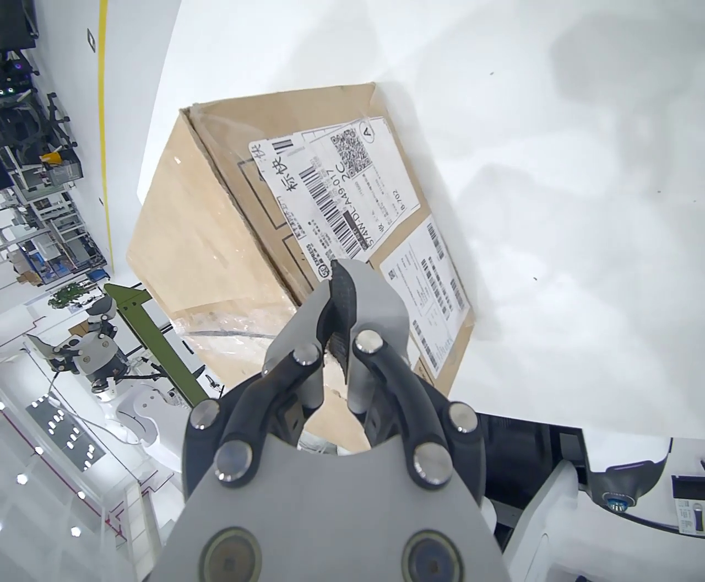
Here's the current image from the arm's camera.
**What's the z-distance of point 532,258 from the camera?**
20.1 cm.

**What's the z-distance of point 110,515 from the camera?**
483.1 cm.

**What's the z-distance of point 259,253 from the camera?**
11.9 cm.

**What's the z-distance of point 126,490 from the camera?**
521.9 cm.

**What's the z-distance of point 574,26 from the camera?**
12.0 cm.

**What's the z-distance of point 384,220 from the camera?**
18.0 cm.

